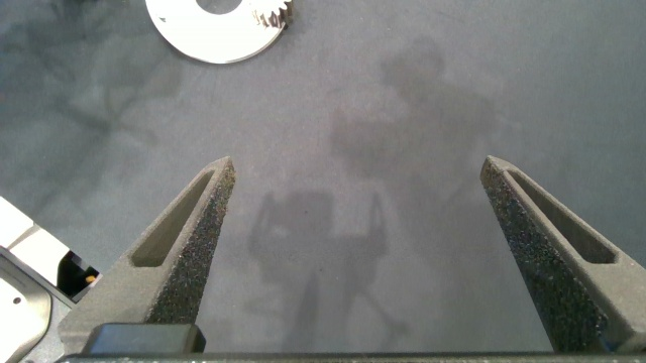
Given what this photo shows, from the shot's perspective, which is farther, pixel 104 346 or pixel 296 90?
pixel 296 90

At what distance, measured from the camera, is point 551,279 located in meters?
0.085

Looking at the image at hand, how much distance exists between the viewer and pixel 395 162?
32.2 centimetres

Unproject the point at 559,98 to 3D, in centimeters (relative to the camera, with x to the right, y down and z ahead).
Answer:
(23.7, -8.5, 33.1)

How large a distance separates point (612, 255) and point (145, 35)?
1.229 ft

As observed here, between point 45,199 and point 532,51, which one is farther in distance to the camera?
point 532,51

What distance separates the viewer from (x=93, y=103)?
0.311 metres

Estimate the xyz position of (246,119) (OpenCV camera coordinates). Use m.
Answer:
(-0.078, -0.060, 0.316)

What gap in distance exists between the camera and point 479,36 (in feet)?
1.077

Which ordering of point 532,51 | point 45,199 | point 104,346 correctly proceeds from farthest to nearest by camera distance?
point 532,51
point 45,199
point 104,346

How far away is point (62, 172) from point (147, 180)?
0.081m

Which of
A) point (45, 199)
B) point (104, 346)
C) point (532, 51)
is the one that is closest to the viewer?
point (104, 346)

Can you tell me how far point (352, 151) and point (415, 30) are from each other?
13.7 centimetres

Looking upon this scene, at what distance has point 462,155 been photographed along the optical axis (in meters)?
0.325

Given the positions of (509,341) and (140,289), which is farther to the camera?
(509,341)

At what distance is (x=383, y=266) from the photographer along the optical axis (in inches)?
12.58

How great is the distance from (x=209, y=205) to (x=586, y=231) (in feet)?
0.347

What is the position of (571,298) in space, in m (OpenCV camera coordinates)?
(0.058, 0.028, 0.077)

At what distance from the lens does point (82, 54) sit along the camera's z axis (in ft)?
1.021

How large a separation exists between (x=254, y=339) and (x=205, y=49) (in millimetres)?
280

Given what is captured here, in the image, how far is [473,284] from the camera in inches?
12.71

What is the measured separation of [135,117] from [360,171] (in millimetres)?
223

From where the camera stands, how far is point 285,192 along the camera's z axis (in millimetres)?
317
